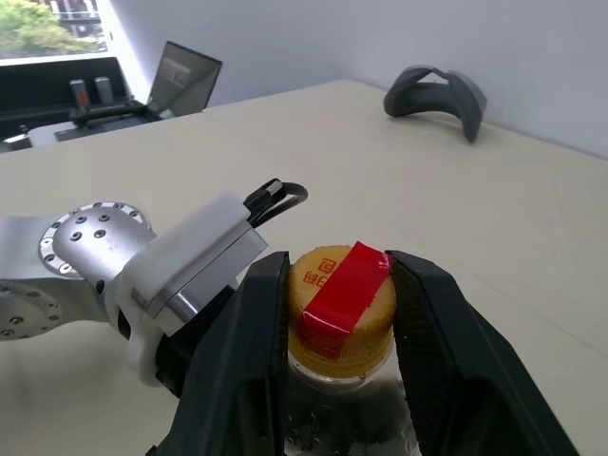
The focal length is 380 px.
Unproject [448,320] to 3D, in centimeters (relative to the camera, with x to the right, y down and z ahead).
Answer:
(2.6, 1.6, 6.6)

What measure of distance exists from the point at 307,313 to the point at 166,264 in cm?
7.3

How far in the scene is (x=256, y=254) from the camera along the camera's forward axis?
0.149 meters

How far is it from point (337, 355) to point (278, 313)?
0.024 metres

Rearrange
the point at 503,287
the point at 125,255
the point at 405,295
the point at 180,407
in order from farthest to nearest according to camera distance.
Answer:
1. the point at 503,287
2. the point at 125,255
3. the point at 405,295
4. the point at 180,407

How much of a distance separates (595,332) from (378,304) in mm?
326

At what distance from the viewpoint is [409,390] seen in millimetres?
76

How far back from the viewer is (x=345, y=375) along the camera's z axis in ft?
0.290

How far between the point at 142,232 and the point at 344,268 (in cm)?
15.9

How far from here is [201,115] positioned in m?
0.730

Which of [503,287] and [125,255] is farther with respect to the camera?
[503,287]

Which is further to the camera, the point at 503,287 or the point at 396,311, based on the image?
the point at 503,287

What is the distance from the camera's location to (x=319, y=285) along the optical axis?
86 millimetres

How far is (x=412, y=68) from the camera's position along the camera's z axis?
655 millimetres

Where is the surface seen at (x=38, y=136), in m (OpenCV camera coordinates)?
(-0.665, -0.233, 0.935)

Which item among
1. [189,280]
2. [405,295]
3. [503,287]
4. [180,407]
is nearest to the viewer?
[180,407]

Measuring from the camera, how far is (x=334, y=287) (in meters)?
0.085

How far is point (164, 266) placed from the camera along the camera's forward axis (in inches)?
5.28

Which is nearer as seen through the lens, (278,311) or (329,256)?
(278,311)

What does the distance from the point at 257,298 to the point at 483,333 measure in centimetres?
4.0

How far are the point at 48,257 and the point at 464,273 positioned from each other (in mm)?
338

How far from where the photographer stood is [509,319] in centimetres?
31.5

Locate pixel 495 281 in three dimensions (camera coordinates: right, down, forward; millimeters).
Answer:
(186, 51, 353)
